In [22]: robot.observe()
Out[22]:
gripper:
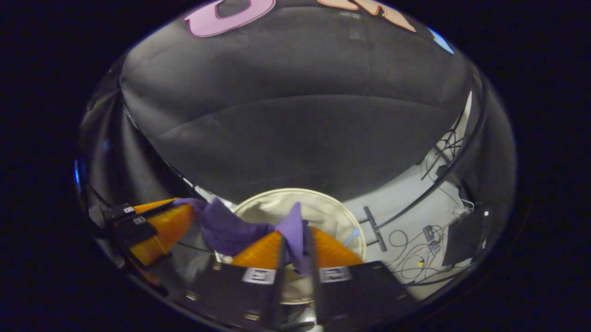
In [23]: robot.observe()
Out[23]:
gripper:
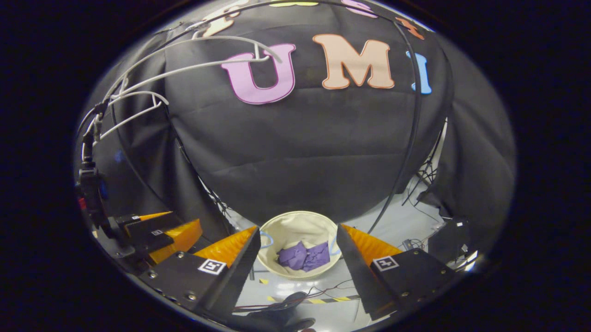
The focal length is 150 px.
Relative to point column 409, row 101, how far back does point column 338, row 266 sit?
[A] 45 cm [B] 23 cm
B
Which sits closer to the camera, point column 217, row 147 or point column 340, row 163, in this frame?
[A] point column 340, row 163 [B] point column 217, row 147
B
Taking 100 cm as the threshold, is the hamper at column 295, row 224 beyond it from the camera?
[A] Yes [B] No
B
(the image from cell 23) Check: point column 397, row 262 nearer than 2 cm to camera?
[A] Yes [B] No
B
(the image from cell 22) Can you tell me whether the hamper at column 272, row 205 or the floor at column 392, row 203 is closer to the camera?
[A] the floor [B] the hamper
B
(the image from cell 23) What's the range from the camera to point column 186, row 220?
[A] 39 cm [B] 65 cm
B
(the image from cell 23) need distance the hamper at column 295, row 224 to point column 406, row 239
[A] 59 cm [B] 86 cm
B
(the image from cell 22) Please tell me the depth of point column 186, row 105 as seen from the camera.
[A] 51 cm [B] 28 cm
B
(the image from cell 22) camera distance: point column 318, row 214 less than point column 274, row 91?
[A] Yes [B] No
B
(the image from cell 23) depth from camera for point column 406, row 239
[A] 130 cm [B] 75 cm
B
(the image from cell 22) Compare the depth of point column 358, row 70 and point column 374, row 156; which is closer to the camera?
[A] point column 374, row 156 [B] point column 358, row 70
B
